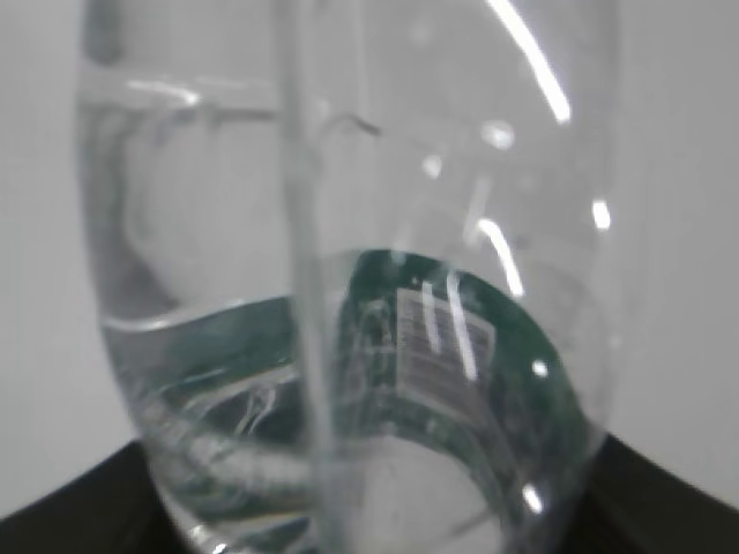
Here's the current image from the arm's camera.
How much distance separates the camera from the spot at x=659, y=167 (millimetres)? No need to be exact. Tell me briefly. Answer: The spot at x=659, y=167 is at a depth of 306 millimetres.
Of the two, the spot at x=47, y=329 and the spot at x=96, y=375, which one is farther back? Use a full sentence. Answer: Out of the spot at x=47, y=329 and the spot at x=96, y=375, the one further from the camera is the spot at x=96, y=375.
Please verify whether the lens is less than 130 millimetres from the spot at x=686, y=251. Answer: No
